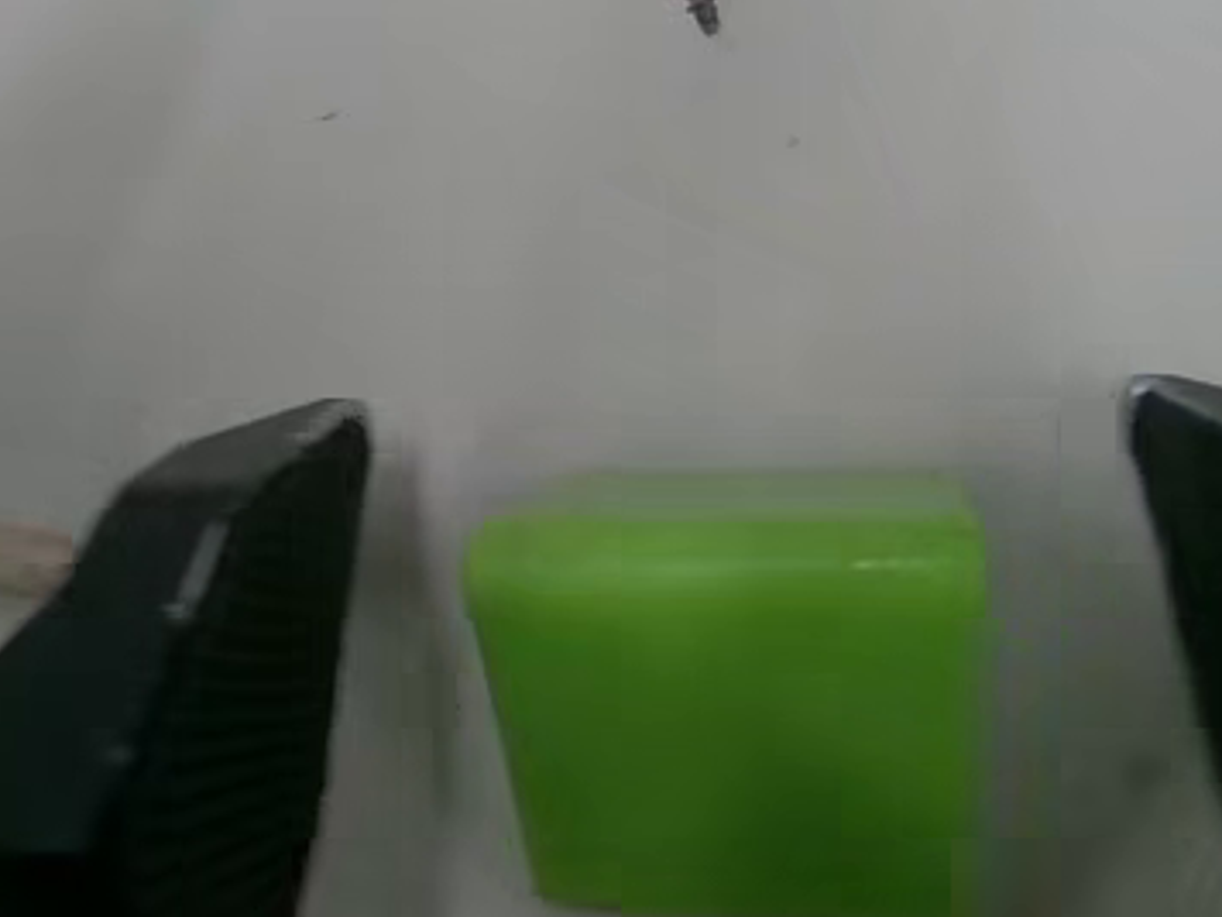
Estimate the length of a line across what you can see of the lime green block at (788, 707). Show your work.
Actual size ≈ 3.0 cm
Edge pixels: (496, 707), (983, 707)
Size in the image = 983 - 496 = 487 px
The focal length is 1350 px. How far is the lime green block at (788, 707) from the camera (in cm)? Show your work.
Distance = focal length · actual size / size in the image = 1350 · 3.0 / 487 = 8.3 cm
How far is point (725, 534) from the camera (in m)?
0.081
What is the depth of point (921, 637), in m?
0.078
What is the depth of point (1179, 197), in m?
0.108
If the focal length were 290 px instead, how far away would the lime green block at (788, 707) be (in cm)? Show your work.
Distance = focal length · actual size / size in the image = 290 · 3.0 / 487 = 1.8 cm
